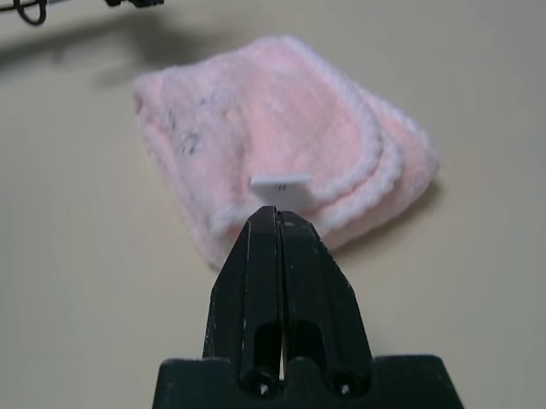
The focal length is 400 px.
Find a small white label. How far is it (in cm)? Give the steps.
Pixel: (284, 192)
Endpoints: (254, 193), (309, 193)
Span in pixels = 309 − 254 = 55 px
Actual span ≈ 2.6 cm
Distance from the camera = focal length × actual span / span in pixels = 400 × 2.6 / 55 = 18.9 cm
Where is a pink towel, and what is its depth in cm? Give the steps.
Pixel: (264, 109)
Endpoints: (168, 184), (400, 111)
Span in pixels = √((400 − 168)² + (184 − 111)²) = 243 px
Actual span ≈ 13.7 cm
Distance from the camera = focal length × actual span / span in pixels = 400 × 13.7 / 243 = 22.6 cm
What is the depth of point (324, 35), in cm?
36.0
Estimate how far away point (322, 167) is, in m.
0.201
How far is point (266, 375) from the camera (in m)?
0.066
